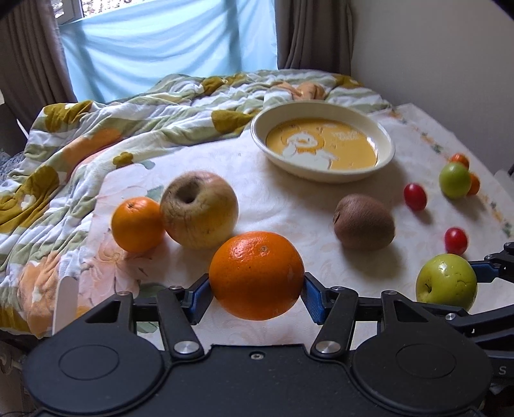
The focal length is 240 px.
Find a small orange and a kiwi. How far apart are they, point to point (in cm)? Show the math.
Small orange: at (256, 271), depth ≈ 11.5 cm
Kiwi: at (363, 222), depth ≈ 19.0 cm
Offset across the image ≈ 9.4 cm
Depth offset = 19.0 − 11.5 = 7.5 cm
Distance = √(offset across the image² + depth offset²) = √(9.4² + 7.5²) = 12.0 cm
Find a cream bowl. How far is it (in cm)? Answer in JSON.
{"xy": [270, 117], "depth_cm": 33.2}
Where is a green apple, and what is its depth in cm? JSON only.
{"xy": [454, 177], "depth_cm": 22.7}
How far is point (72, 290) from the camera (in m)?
0.17
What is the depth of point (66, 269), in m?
0.41
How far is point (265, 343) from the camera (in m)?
0.17
